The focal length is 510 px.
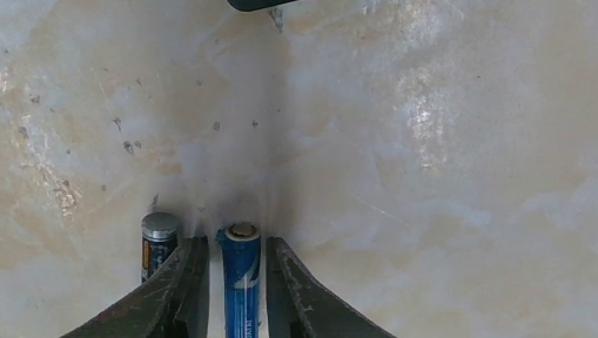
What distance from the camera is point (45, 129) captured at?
131 millimetres

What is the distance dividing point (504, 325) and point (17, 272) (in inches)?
6.08

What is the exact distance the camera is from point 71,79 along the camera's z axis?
0.126 m

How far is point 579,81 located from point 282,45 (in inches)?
2.91

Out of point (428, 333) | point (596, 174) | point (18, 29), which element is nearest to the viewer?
point (18, 29)

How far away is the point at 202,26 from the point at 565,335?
14.6cm

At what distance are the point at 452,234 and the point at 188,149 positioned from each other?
7.9 centimetres

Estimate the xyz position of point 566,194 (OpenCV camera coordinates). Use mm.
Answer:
(73, 7, 146)

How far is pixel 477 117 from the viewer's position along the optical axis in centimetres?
13.5

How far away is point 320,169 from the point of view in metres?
0.139

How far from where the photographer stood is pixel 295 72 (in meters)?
0.128

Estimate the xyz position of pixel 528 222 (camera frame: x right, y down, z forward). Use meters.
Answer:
(0.064, 0.015, 0.149)

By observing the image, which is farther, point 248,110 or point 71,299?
point 71,299

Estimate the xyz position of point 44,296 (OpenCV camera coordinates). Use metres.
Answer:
(-0.082, 0.041, 0.155)

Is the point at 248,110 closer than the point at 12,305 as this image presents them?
Yes

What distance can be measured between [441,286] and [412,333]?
20 mm

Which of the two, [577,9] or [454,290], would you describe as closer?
[577,9]

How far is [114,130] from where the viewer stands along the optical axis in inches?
5.20

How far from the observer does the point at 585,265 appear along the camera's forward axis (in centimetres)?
15.6

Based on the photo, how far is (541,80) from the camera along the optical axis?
13.1cm

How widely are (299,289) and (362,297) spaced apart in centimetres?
6.3

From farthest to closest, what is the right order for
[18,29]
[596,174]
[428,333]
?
[428,333]
[596,174]
[18,29]

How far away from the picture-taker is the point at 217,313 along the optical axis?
15.9 cm
